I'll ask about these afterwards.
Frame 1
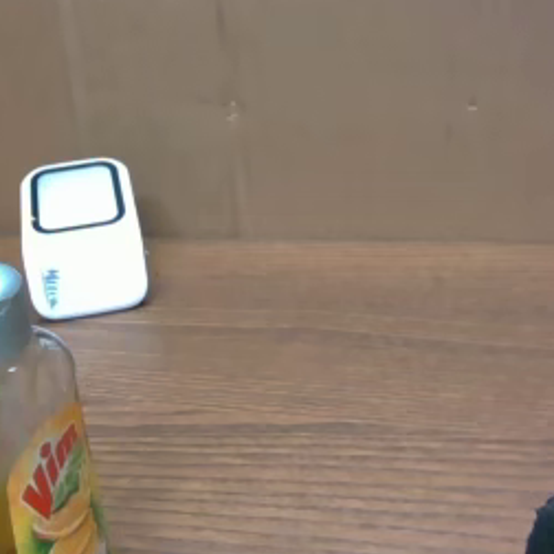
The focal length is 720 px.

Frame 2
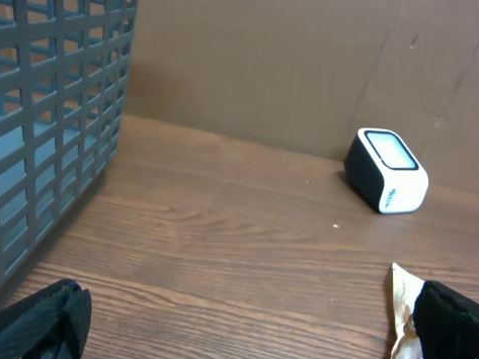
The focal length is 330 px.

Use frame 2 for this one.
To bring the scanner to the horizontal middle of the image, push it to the left.
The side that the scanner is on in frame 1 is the left.
